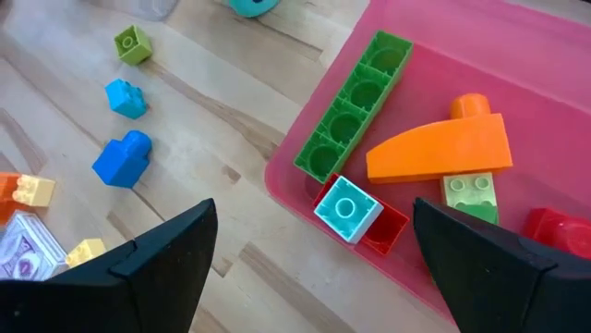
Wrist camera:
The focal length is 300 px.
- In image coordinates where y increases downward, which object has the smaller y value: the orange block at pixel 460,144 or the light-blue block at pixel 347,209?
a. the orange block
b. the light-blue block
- a.
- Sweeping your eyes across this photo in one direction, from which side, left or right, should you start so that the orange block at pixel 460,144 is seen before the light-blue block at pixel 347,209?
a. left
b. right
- b.
